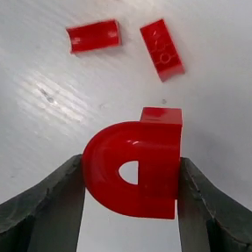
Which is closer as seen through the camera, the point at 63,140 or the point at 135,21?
the point at 135,21

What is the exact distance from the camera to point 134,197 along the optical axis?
14.7 centimetres

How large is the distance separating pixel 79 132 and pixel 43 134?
2.4 cm

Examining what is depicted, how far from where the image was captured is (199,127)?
0.22 meters

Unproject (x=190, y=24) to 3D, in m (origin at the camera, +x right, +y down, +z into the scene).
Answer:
(0.040, -0.062, 0.208)

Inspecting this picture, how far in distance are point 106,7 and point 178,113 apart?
9.2 centimetres

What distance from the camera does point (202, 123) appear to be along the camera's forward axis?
0.22 m

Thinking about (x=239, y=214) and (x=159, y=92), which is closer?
(x=239, y=214)

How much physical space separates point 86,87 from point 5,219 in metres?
0.15

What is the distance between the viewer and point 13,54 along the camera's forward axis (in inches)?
8.79

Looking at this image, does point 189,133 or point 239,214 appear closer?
point 239,214

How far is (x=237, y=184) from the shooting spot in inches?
8.96

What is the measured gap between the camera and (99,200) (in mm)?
150

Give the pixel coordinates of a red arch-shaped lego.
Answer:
(134, 163)

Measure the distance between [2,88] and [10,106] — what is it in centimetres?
1.2

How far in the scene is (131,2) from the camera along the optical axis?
0.21 meters

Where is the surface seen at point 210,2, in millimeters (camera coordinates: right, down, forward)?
(51, -74, 204)

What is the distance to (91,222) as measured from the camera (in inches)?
9.63
